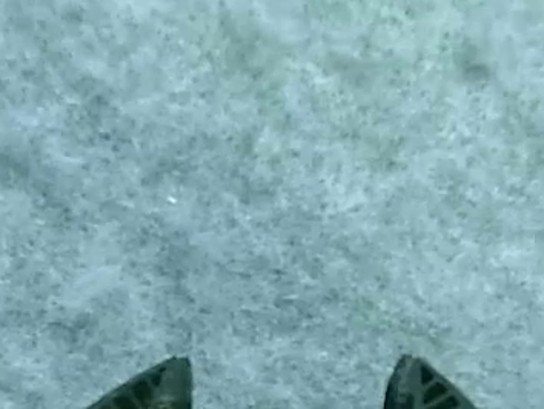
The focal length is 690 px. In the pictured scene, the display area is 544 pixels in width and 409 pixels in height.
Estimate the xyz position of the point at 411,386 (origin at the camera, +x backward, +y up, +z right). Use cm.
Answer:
(-11.2, -3.0, 2.3)

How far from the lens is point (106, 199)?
0.440 ft

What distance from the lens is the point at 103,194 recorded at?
134 millimetres

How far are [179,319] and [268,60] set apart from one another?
54 mm

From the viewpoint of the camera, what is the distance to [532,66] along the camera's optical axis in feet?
0.48

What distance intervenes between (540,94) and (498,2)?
2.0 centimetres

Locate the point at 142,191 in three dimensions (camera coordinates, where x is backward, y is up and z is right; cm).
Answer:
(-13.5, 0.3, -2.5)

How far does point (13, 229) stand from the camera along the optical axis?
0.13 meters

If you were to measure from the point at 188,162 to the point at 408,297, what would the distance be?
51mm

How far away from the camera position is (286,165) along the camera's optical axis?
0.452 ft

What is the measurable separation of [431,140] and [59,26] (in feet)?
0.25

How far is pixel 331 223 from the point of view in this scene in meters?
0.14

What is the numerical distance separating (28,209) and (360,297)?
0.07 meters

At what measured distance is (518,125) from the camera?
0.14m

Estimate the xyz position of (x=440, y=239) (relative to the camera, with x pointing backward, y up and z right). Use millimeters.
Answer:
(-141, -7, 34)

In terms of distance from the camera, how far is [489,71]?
0.474 feet

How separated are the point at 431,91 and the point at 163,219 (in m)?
0.06

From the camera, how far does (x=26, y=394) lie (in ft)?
0.43
